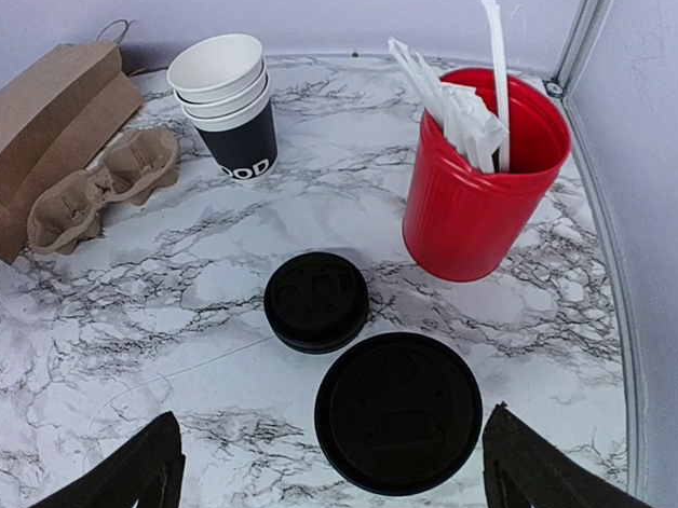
<question>From the camera's viewpoint, is pixel <113, 86> closer in than pixel <622, 52>?
(A) No (B) Yes</question>
<answer>A</answer>
<question>In this picture, how far from the camera is pixel <157, 211>?
(A) 38.3 cm (B) 65.6 cm</question>
<answer>A</answer>
<question>Looking at this photo, what's the depth of pixel <615, 354>?
(A) 50.7 cm (B) 8.7 cm (C) 28.2 cm (D) 15.7 cm</question>
<answer>C</answer>
<question>Give the depth of pixel <609, 393> relative to the camera.
(A) 26.7 cm (B) 55.8 cm</question>
<answer>A</answer>
<question>Does pixel <354, 150> appear deeper in the image than pixel <577, 303>?
(A) Yes (B) No</question>
<answer>A</answer>
<question>How distant is pixel <615, 354> from pixel <577, 303>?
(A) 6.6 cm (B) 9.7 cm (C) 20.8 cm (D) 14.2 cm</question>
<answer>A</answer>
